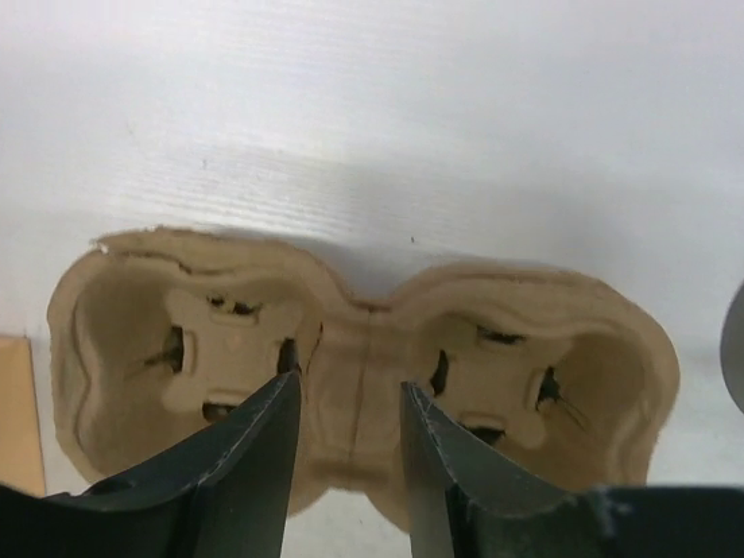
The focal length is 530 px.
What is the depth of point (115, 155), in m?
0.235
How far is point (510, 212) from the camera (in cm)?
23.8
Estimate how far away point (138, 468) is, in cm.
8.3
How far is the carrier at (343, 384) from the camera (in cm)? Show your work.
Actual span ≈ 20.1 cm
Edges: (51, 353), (666, 419)
Span in the image = √((666 − 51)² + (419 − 353)²) = 619 px
Depth = focal length × actual span / span in the image = 530 × 20.1 / 619 = 17.2 cm
